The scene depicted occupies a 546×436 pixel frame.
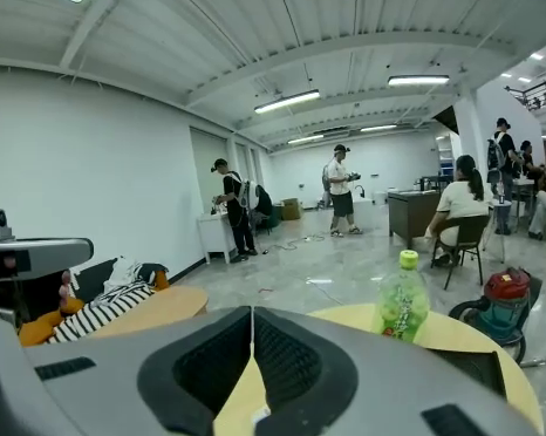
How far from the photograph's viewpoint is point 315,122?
15.793 feet

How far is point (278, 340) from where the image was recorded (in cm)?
8.4

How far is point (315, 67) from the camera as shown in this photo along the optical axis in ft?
7.555

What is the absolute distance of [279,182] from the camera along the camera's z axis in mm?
5557

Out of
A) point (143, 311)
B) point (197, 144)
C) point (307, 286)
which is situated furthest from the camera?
point (197, 144)

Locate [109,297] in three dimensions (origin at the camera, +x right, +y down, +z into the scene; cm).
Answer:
(-138.9, 69.5, 107.7)

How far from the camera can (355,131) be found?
16.108ft

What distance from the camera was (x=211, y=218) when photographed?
8.875 ft

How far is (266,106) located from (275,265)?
263.5 cm

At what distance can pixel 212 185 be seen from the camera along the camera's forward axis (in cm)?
343.3

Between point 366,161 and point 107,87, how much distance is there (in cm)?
612.2

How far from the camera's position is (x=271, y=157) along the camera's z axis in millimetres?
5440

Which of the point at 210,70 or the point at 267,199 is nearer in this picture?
the point at 210,70

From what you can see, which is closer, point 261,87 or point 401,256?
point 401,256

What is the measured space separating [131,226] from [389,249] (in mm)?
3401

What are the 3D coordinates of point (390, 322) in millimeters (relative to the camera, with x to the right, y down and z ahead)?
(209, 180, 258)

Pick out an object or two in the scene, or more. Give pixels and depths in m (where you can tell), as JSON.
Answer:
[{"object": "container", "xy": [482, 368]}, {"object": "bottle", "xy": [404, 300], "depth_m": 0.243}]

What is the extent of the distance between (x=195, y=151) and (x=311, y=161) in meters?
3.431
